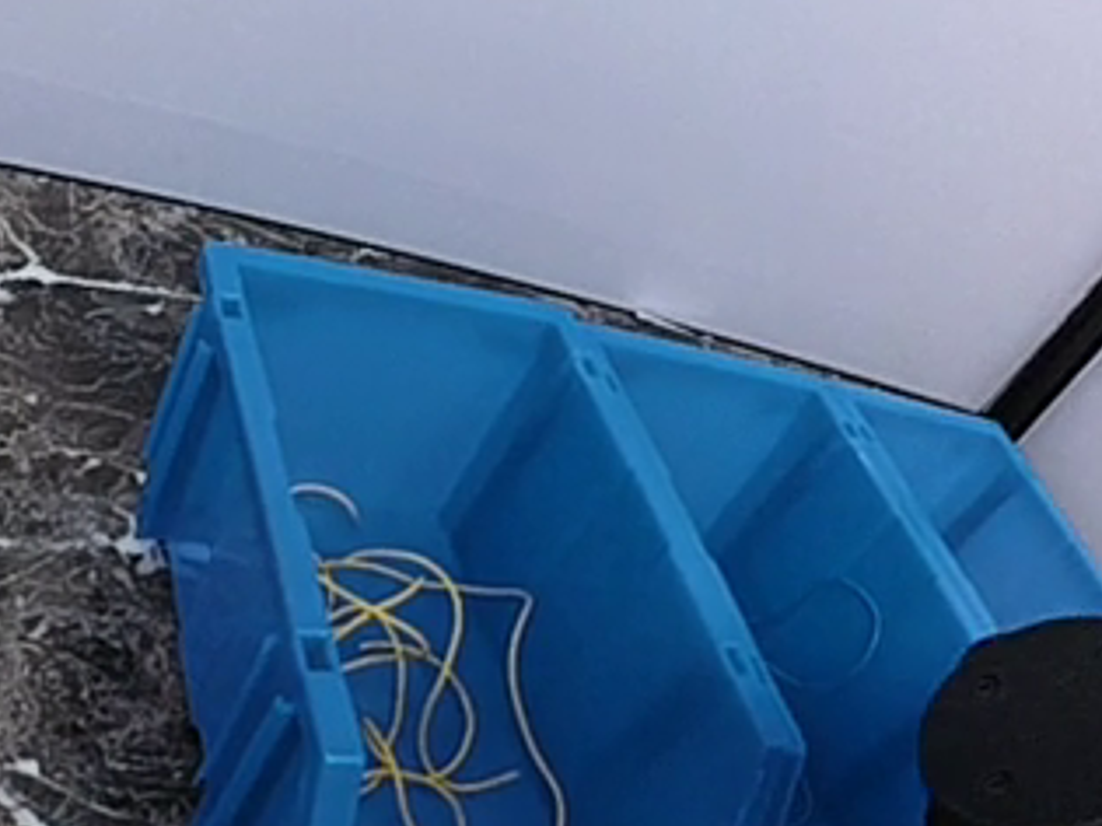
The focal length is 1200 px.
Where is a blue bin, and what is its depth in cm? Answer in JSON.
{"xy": [481, 439], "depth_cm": 49.1}
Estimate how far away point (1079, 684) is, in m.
0.211
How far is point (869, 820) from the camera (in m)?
0.486
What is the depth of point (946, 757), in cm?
21.5
